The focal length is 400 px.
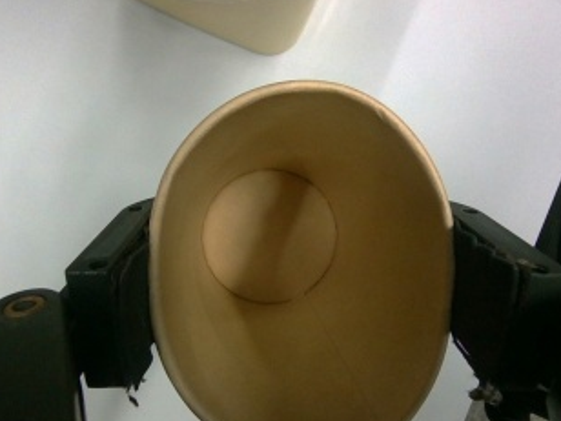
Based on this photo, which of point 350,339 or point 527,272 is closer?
point 527,272

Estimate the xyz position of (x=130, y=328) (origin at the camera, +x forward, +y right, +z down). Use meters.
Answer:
(0.070, -0.027, 0.021)

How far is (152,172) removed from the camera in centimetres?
27.7

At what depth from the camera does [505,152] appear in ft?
0.999

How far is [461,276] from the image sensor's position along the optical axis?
77 millimetres

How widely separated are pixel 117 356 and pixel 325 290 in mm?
78

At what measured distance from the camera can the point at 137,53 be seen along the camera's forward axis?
0.916 ft

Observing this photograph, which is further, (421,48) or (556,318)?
(421,48)

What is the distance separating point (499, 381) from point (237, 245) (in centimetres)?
9.8

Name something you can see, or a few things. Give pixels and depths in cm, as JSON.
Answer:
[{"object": "cup", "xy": [303, 358], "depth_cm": 10.2}]

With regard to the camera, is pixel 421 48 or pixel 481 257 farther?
pixel 421 48

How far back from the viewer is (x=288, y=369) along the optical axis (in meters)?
0.099

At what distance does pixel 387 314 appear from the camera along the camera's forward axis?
3.67 inches

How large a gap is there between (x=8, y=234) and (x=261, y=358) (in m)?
0.247

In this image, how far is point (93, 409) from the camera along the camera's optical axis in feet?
0.876

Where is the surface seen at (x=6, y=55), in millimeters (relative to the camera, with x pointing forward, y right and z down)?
(270, -195, -110)

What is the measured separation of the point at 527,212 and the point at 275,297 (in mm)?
244

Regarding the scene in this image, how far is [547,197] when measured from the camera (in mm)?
306
